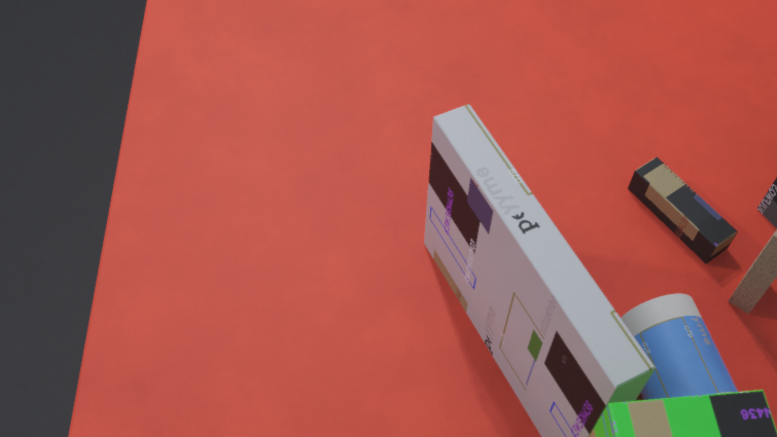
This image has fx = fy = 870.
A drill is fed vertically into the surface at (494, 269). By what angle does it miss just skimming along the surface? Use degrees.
0
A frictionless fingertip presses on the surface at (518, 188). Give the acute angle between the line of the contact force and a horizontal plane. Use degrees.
90
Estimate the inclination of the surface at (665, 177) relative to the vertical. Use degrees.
90
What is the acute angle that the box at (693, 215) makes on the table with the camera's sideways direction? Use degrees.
55
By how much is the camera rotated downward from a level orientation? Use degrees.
56
